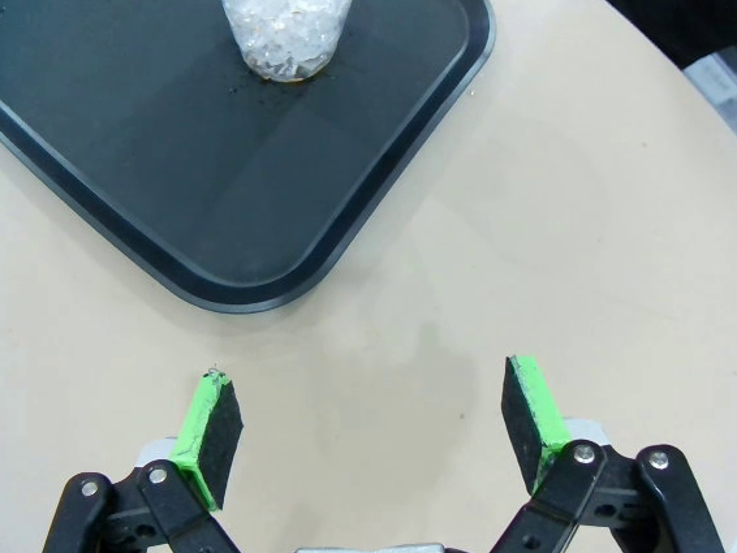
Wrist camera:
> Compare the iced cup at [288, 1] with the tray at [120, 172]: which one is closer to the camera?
iced cup
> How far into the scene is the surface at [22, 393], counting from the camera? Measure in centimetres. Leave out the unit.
22.6
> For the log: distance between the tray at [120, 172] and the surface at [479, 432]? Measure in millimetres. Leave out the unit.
258
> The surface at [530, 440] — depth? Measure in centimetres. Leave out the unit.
10.6
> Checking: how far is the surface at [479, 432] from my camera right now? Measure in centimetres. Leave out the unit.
26.4
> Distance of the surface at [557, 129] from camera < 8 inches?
nope
